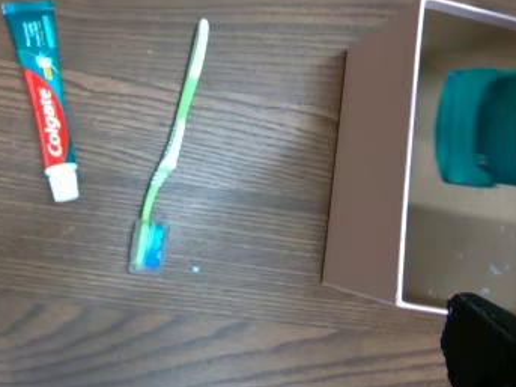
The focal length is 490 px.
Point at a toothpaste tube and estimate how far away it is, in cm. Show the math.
Location: (29, 15)
Endpoints: (27, 2), (55, 200)
Size in the image = sqrt((55 - 27)^2 + (200 - 2)^2) = 200 px
Real size ≈ 14.2 cm
Distance = focal length * real size / size in the image = 490 * 14.2 / 200 = 34.8 cm
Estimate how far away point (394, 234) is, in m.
0.28
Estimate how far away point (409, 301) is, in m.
0.28
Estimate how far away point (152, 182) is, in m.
0.34
